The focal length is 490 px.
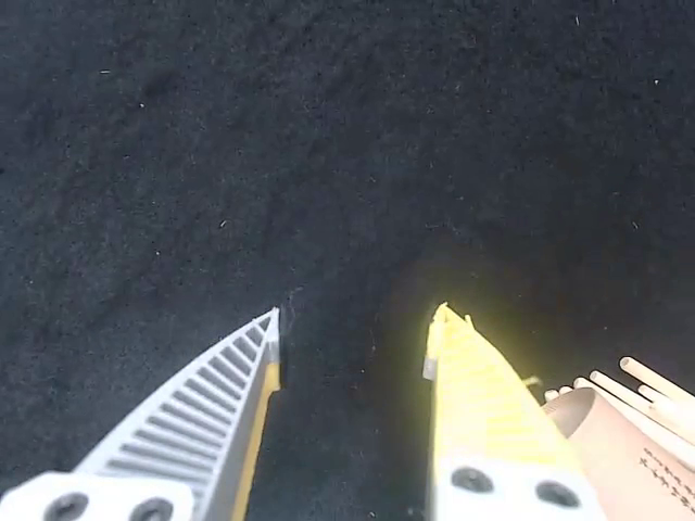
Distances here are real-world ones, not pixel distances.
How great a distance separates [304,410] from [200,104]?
125 mm

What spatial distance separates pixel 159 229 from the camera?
189mm

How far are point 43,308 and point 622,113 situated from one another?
0.789ft

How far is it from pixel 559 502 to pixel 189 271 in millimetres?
148

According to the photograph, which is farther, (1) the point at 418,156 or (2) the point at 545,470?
(1) the point at 418,156

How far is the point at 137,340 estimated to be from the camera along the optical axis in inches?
7.32

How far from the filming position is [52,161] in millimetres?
188

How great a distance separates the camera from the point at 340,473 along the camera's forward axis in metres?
0.187

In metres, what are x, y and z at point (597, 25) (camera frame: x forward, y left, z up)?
(0.206, -0.110, 0.095)

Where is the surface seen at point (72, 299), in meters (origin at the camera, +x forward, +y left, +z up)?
(0.185, 0.098, -0.017)

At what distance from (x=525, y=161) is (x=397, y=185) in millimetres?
52

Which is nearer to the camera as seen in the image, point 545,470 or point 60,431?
point 545,470

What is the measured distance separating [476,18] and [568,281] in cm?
11.2

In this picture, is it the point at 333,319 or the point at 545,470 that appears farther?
the point at 333,319

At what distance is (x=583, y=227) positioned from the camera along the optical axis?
19.8 cm

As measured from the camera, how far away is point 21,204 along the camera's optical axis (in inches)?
7.33

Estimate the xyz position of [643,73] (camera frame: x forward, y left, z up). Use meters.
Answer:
(0.206, -0.129, 0.075)

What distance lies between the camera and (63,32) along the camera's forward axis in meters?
0.191

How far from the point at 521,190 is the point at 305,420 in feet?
0.406

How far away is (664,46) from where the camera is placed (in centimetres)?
20.8

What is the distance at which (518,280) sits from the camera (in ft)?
0.641
